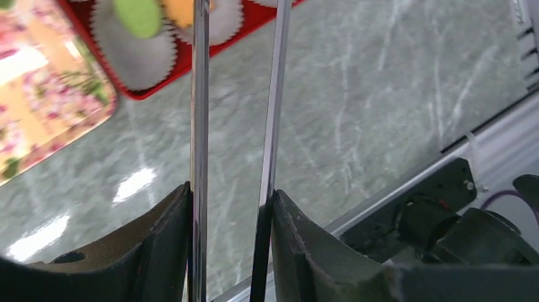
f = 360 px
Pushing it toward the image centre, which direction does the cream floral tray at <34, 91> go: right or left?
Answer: right
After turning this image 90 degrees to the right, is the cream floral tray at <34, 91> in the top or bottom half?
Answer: top
